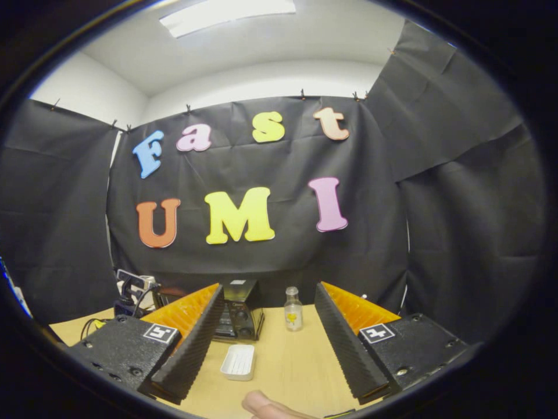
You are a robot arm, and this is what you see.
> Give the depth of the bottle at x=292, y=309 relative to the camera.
Approximately 20.8 inches.
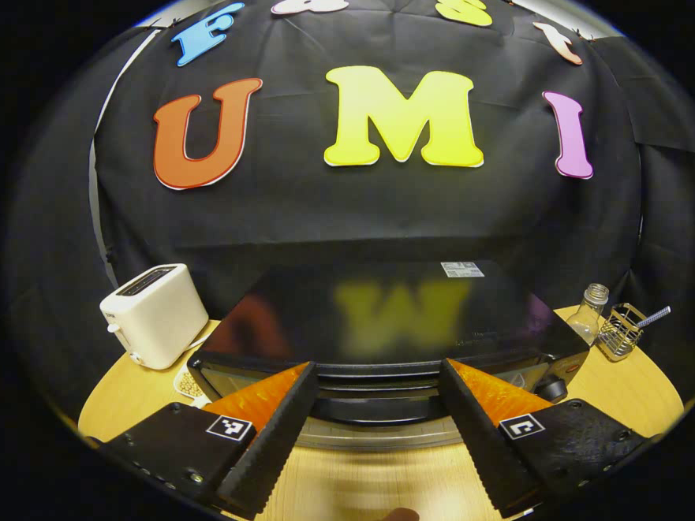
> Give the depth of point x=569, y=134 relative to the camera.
Approximately 13.8 inches.
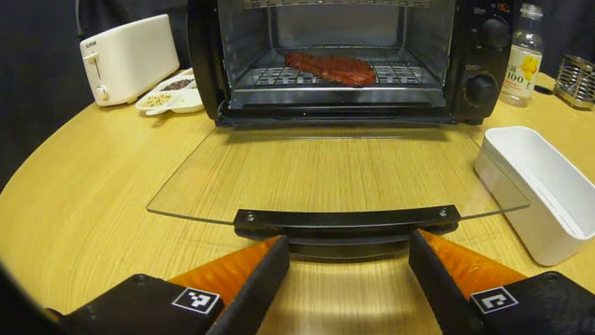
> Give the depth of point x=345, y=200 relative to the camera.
Approximately 8.1 inches.
